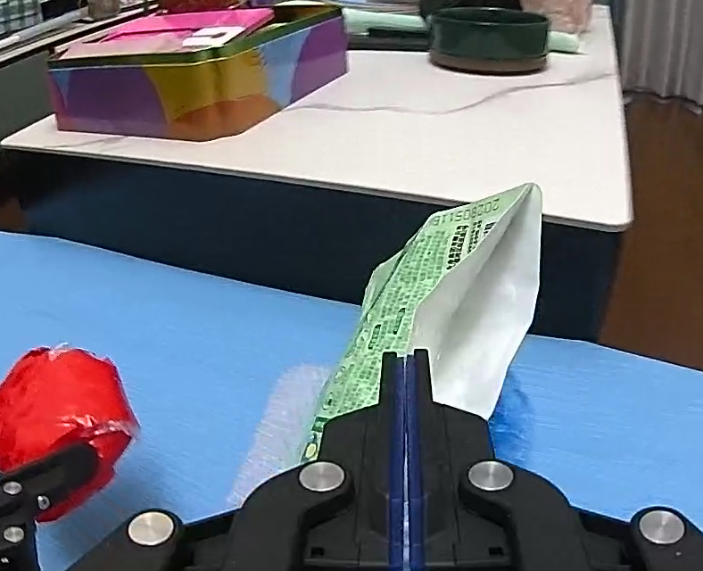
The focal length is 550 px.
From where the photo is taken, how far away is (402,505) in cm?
8.1

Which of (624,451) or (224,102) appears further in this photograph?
(224,102)

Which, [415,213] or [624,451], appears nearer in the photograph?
[624,451]

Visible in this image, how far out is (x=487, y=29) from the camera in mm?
518

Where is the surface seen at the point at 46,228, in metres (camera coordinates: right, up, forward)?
(-0.329, 0.053, 0.522)

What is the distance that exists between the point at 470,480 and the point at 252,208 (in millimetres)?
323

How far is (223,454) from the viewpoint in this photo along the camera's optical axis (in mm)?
293

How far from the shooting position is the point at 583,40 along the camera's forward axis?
727 mm

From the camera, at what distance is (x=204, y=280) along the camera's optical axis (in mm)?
428

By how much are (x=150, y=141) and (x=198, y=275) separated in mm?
121

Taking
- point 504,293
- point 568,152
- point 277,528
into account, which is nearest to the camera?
point 277,528

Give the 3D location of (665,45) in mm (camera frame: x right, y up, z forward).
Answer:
(1155, 877, 1649)

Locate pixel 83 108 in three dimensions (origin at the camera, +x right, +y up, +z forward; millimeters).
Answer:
(-257, 160, 455)

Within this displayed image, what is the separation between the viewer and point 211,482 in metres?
0.278

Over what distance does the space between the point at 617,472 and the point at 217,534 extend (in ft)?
0.815

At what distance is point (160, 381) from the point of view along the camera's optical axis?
343mm

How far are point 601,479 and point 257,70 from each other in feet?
1.260

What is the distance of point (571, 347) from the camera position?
1.073ft

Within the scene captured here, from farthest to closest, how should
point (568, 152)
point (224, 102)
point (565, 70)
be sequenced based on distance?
point (565, 70)
point (224, 102)
point (568, 152)

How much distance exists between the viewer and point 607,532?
71 mm

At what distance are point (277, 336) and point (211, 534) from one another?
293 millimetres

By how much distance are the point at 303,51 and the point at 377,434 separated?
454mm
